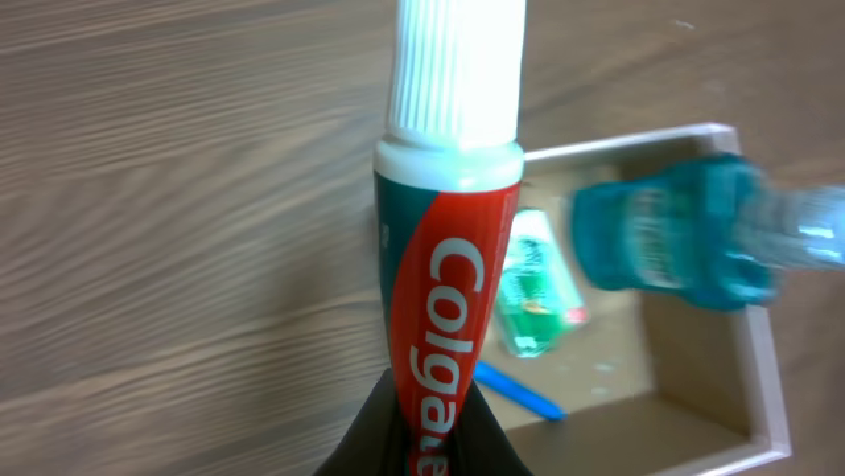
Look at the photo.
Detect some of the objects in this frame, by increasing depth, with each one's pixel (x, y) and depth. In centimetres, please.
1. teal mouthwash bottle: [710, 233]; 20.3 cm
2. blue toothbrush: [485, 373]; 31.0 cm
3. beige open box: [655, 384]; 33.2 cm

